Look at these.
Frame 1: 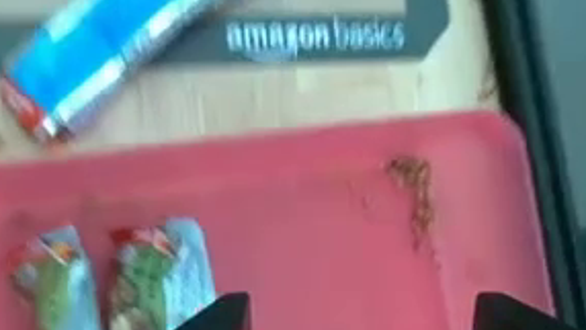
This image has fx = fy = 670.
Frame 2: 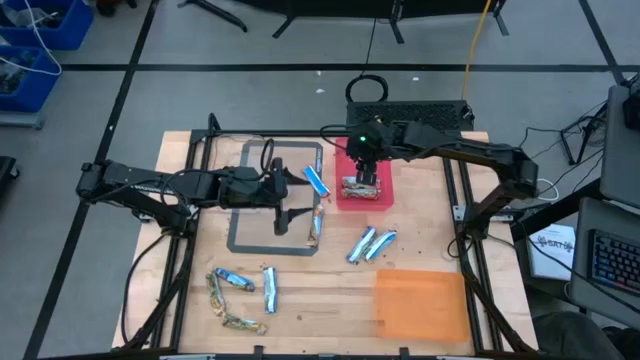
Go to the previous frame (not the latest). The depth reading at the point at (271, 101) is 31.5 centimetres.
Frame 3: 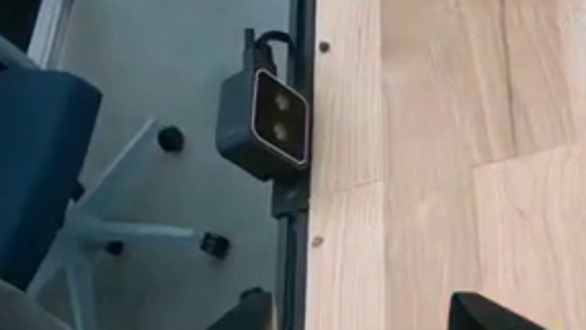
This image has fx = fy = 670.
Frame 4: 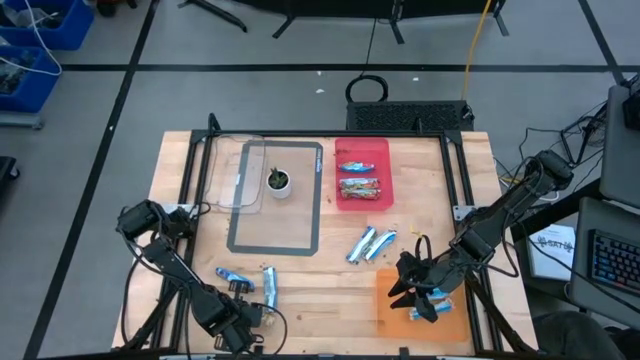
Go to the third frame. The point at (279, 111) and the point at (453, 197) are 10.5 centimetres apart.
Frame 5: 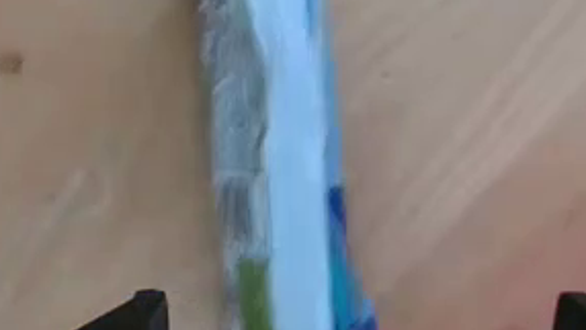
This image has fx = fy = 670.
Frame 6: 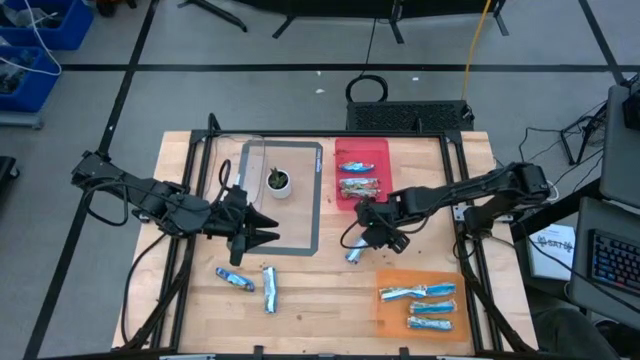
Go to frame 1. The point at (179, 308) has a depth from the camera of 26.7 centimetres.
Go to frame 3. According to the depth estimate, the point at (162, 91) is 194.3 centimetres from the camera.
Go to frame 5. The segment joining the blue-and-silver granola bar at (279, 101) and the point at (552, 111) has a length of 8.8 centimetres.
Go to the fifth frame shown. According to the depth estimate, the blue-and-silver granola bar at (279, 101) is 14.9 centimetres from the camera.
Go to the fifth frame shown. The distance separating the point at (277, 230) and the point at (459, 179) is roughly 6.3 centimetres.
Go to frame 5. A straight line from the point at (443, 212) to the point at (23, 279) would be 11.3 centimetres long.
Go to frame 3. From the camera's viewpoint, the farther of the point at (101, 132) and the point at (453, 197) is the point at (101, 132).
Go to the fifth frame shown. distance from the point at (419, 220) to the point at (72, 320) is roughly 9.6 centimetres
